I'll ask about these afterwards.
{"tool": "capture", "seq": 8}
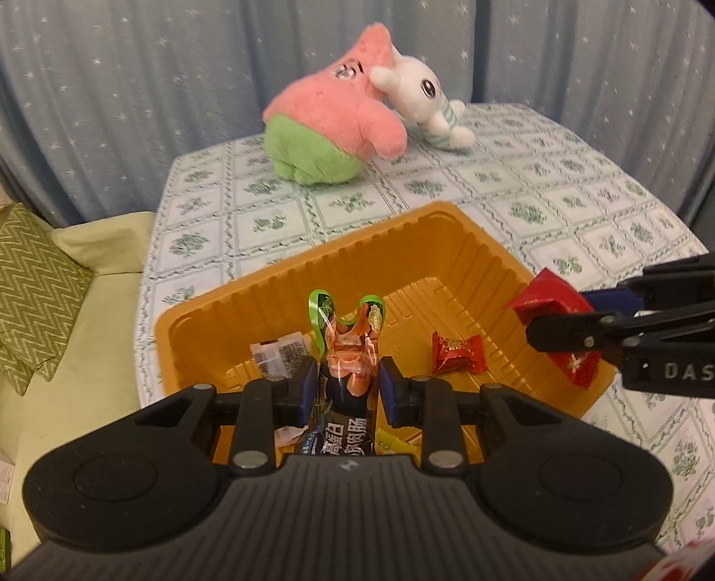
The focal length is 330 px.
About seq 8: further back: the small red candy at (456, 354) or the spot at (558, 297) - The small red candy at (456, 354).
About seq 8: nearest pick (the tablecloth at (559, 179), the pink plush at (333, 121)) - The pink plush.
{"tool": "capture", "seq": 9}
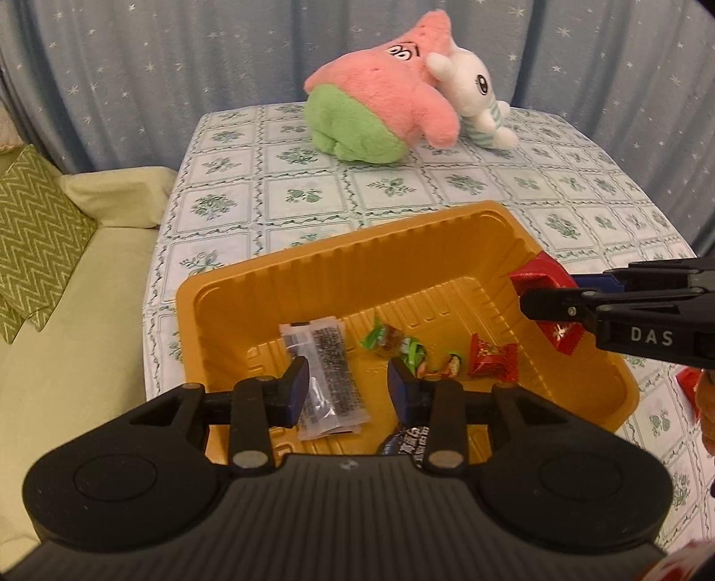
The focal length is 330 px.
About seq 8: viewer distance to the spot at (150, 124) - 659 millimetres.
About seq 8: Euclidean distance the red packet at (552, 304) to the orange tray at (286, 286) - 185 millimetres.
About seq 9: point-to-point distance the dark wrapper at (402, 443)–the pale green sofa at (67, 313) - 848 millimetres.
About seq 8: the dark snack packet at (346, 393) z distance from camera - 134 millimetres.
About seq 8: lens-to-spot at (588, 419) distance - 210 millimetres.
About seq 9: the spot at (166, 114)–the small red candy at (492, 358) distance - 896 millimetres.
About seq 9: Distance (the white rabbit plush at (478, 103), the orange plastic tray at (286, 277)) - 349 millimetres.
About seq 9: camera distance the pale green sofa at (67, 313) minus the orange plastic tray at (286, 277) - 385 millimetres.
